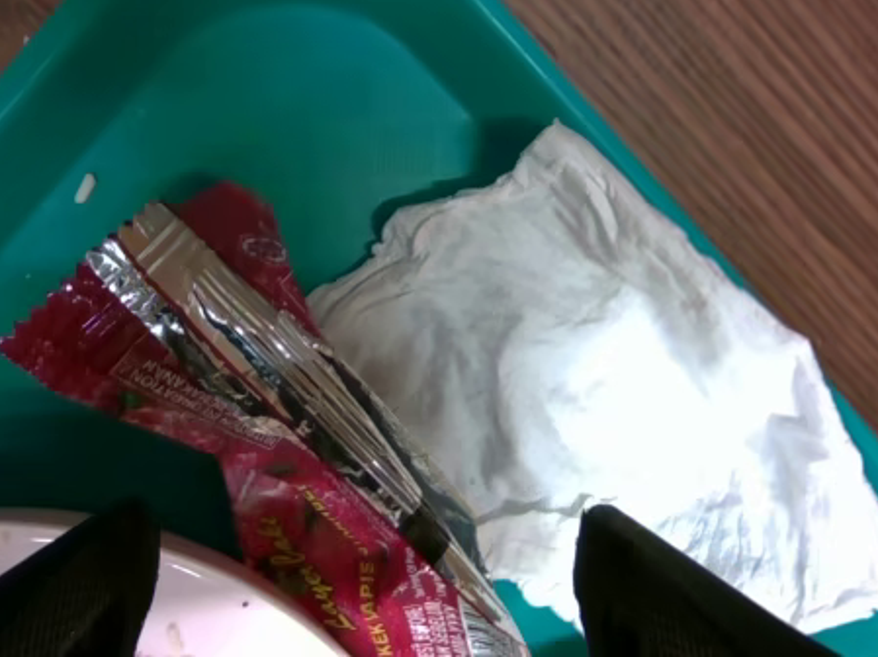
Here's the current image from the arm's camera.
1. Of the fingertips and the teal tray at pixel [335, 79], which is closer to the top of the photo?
The teal tray at pixel [335, 79]
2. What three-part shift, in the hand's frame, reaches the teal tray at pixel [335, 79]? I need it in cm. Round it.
Left by 1cm, up by 6cm, forward by 7cm
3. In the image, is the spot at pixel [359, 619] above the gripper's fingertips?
No
